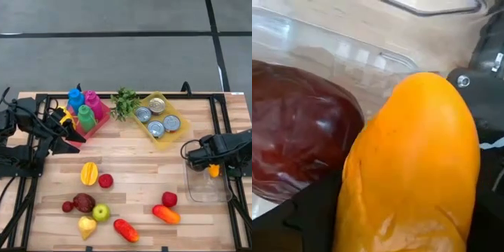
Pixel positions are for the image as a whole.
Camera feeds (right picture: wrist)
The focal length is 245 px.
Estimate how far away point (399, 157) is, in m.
0.074
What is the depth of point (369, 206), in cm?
7.4
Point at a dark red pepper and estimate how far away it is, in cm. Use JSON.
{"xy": [269, 124], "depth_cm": 10.3}
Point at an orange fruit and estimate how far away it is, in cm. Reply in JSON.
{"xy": [416, 181], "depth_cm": 7.2}
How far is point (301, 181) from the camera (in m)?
0.106
